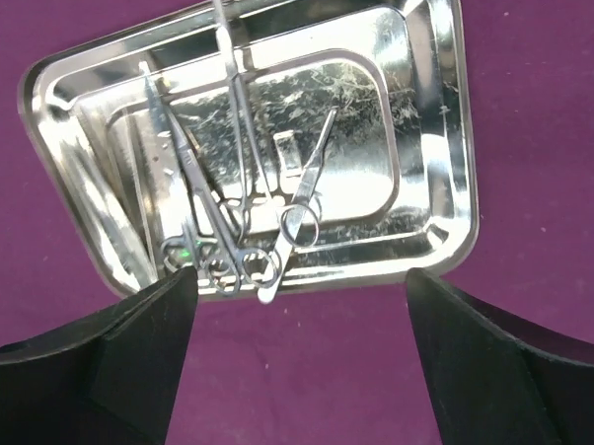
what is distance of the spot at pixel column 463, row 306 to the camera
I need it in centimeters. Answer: The spot at pixel column 463, row 306 sits about 10cm away.
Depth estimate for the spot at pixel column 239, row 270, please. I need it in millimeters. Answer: The camera is 251mm from the spot at pixel column 239, row 270.
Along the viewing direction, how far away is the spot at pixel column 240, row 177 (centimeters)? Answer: About 23cm.
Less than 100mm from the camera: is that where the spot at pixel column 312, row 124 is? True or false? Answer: false
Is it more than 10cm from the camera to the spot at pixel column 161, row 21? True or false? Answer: true
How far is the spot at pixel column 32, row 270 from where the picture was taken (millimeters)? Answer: Maybe 300mm.
